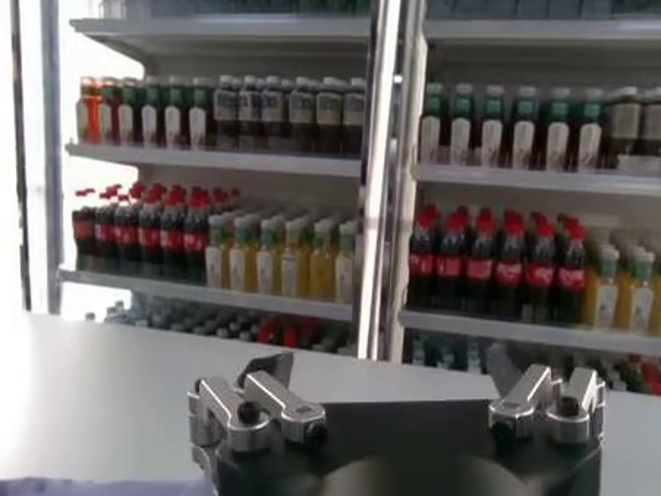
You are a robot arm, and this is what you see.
Range to the point at (x=148, y=311) (m)? Return JSON.
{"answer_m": 1.53}
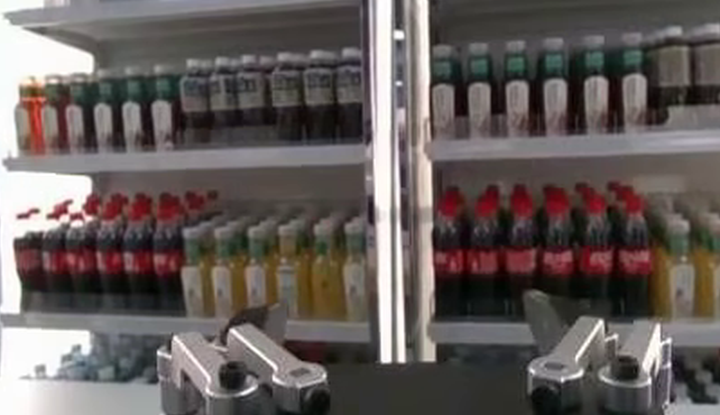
Range to the point at (x=657, y=2) (m)? Return JSON.
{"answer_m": 1.31}
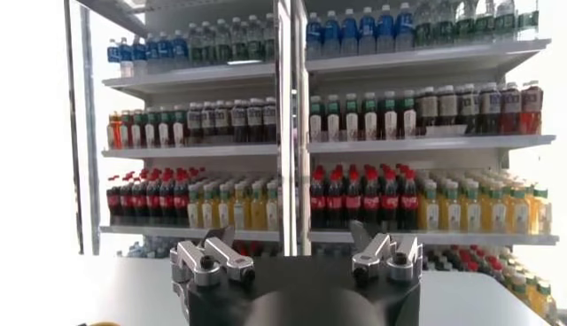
Range to the point at (x=485, y=307) (m)? Return JSON.
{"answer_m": 0.49}
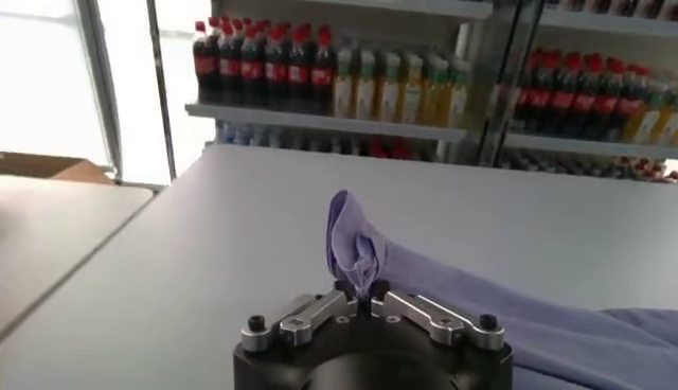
Range to the point at (x=510, y=163) (m)? Return JSON.
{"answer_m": 1.31}
